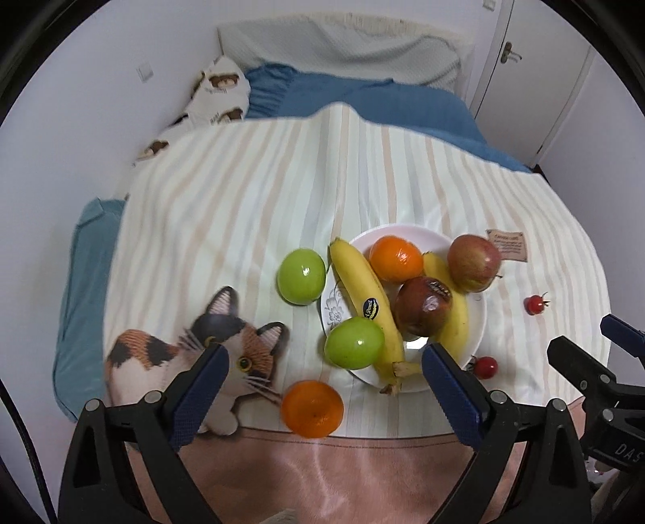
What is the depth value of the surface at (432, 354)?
9.4 cm
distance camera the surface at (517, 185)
33.9 cm
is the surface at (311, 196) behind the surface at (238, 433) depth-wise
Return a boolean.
true
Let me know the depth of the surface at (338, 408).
20.5 cm
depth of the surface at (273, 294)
25.9 cm
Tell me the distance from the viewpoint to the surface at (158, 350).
21.3 cm
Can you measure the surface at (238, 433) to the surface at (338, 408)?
10.7 cm
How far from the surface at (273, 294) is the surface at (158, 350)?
14.7 cm
